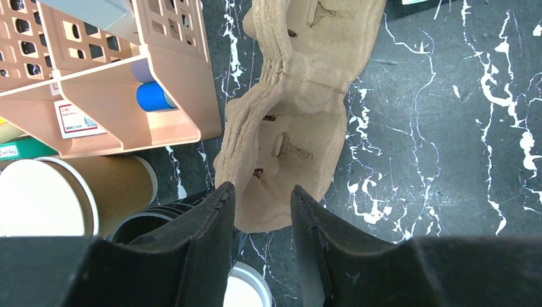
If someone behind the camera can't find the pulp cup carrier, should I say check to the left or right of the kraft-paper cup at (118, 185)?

Right

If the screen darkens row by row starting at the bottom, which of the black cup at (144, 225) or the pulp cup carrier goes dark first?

The black cup

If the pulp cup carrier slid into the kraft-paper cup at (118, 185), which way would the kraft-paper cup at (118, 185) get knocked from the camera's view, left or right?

Left

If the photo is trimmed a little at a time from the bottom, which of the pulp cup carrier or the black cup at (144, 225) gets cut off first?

The black cup

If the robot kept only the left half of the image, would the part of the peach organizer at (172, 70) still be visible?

Yes

